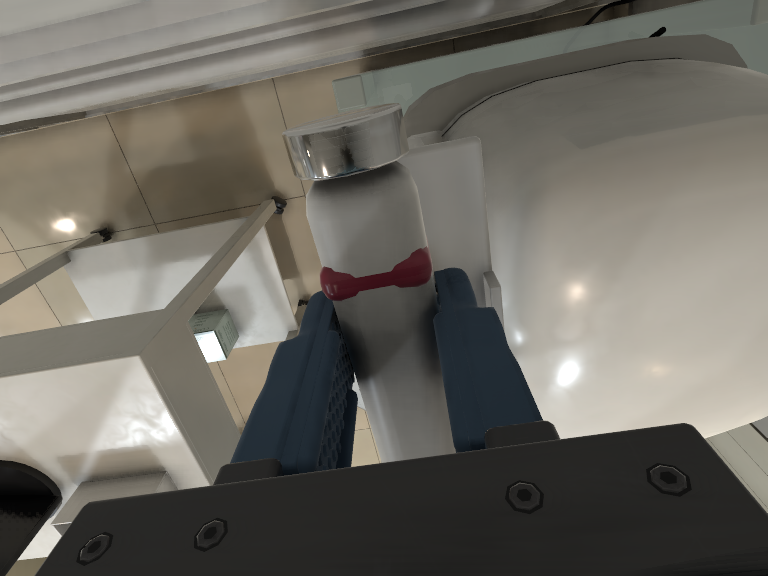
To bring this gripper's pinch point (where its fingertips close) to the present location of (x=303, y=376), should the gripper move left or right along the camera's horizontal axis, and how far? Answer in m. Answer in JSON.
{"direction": "left", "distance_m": 0.023}

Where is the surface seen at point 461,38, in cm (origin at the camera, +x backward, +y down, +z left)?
(-115.5, -66.5, -20.7)

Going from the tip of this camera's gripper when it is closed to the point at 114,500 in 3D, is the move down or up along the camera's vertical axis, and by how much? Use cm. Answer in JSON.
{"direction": "down", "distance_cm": 2.5}

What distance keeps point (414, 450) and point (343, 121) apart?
10.8 cm

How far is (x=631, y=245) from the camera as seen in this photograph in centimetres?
23.9

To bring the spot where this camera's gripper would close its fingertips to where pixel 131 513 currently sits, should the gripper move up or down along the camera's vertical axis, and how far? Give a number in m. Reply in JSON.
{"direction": "down", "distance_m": 0.026}

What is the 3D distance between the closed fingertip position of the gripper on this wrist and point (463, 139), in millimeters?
78

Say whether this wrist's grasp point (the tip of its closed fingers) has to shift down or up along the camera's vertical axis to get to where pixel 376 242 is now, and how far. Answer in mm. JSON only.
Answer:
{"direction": "up", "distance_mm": 21}

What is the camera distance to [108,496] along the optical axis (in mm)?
672

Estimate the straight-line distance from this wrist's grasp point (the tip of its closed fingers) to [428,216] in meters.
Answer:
0.056

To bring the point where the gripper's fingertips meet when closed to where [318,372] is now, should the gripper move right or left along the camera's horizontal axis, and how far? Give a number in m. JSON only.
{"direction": "left", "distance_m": 0.020}

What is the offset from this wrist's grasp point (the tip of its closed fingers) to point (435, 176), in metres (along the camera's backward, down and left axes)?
(-0.028, -0.056, -0.018)

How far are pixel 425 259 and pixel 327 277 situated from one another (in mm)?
27

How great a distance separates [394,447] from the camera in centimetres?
14.9

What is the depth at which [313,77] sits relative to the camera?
3.942 ft

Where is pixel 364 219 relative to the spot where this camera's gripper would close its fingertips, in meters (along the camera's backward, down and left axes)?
(0.042, -0.027, 0.008)

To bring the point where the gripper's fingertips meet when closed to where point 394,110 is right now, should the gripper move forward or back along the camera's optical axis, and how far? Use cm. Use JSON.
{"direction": "back", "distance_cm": 4.9}

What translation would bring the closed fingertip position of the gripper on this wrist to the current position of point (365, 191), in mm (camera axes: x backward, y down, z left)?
(44, -34, 8)

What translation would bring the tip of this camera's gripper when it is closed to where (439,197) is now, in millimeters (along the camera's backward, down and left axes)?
(-32, -48, -20)

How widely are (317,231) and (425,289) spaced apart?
3.5cm
